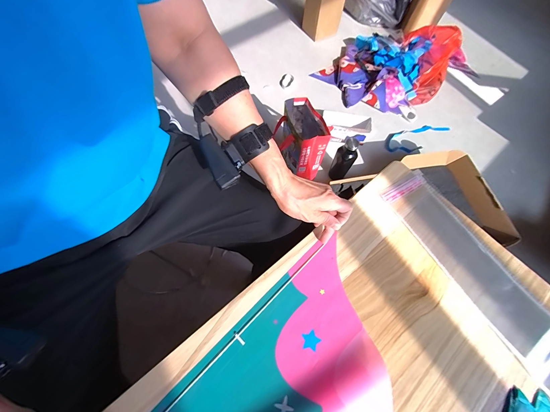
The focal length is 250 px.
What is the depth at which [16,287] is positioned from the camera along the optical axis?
0.318 m

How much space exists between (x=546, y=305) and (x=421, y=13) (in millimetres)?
1660

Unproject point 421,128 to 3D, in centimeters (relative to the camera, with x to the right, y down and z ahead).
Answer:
(70.5, -37.1, 119.2)

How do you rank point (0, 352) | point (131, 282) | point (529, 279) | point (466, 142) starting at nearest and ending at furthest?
1. point (0, 352)
2. point (529, 279)
3. point (131, 282)
4. point (466, 142)

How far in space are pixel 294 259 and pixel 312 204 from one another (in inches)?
4.51

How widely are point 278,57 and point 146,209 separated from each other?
1.287 m

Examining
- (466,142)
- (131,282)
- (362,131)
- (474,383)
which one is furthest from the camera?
(466,142)

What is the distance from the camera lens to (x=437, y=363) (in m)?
0.347

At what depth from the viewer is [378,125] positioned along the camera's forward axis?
1189 mm

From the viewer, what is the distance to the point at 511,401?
332 mm

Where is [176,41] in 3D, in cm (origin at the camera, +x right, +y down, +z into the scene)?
(-10.6, -17.6, 26.7)

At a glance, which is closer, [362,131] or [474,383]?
[474,383]

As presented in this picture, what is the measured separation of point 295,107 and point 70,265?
0.789m

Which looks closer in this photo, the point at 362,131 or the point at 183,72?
the point at 183,72

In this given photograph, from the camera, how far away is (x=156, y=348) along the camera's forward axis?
736 mm

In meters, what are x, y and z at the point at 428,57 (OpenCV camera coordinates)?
(0.790, -0.764, 1.278)

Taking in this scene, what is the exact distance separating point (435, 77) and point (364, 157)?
0.565 metres

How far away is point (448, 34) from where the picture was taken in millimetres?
1188

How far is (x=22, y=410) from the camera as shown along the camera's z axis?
0.239 m

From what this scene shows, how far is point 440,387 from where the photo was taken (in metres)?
0.336

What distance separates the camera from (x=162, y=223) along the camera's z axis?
1.353ft

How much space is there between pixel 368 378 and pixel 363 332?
5.5 cm
